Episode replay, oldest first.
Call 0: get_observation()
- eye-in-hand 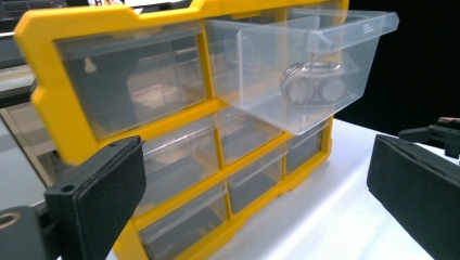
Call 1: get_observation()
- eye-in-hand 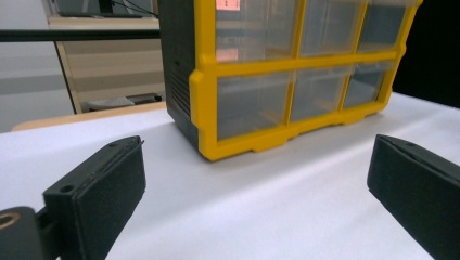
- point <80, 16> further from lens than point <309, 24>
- yes
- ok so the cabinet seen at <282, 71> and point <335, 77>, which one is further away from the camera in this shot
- My answer is point <335, 77>.
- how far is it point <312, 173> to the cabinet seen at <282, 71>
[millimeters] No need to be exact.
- Estimated: 132 mm.
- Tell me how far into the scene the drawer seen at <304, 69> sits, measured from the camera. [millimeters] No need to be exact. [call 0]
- Its depth is about 164 mm.
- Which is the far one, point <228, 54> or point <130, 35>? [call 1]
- Point <130, 35> sits farther back.
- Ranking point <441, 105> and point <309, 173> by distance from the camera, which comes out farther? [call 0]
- Looks like point <441, 105>.
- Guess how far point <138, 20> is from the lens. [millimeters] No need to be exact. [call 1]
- Roughly 1319 mm from the viewpoint.
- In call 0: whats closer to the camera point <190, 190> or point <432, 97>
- Point <190, 190> is closest.
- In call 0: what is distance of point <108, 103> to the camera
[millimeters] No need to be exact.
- 190 mm from the camera.
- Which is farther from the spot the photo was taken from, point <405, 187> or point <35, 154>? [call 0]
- Point <35, 154>, by depth.
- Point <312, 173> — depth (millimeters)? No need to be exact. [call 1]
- About 284 mm.
